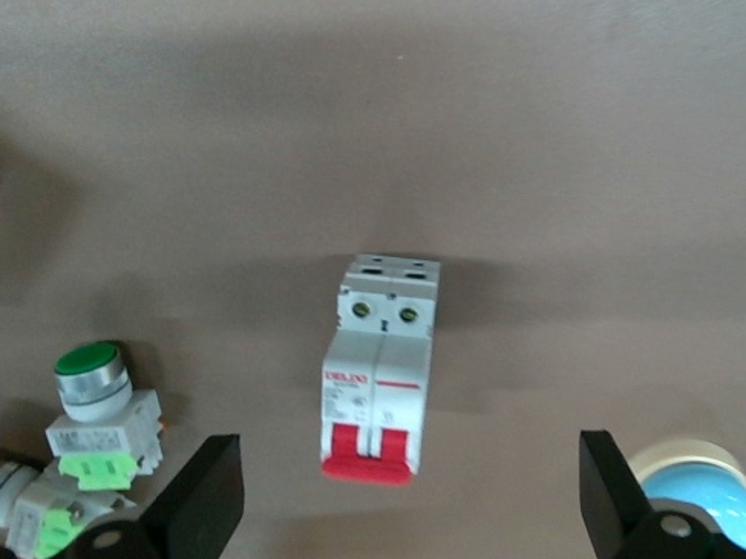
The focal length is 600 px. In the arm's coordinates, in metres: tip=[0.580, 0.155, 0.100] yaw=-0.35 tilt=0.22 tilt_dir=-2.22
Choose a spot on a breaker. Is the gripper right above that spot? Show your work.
Breaker: pixel (379, 357)
Going straight down, the gripper lands at: (429, 333)
Offset right in the image ≈ -0.017 m
Offset up in the image ≈ -0.003 m
Image right, in the arm's axes = (cos(yaw), sin(yaw)) = (cos(-0.35), sin(-0.35)) = (0.939, -0.343)
Image up, in the arm's axes = (-sin(yaw), cos(yaw)) = (0.343, 0.939)
Move = offset right × image right + offset up × image up = -0.017 × (0.939, -0.343) + (-0.003) × (0.343, 0.939) = (-0.017, 0.003) m
Goal = tip + move = (0.580, 0.155) + (-0.017, 0.003) = (0.563, 0.158) m
Length of the move = √((-0.017)² + 0.003²) = 0.017 m
Lined up (within 0.02 m)? 0.017 < 0.02, so yes
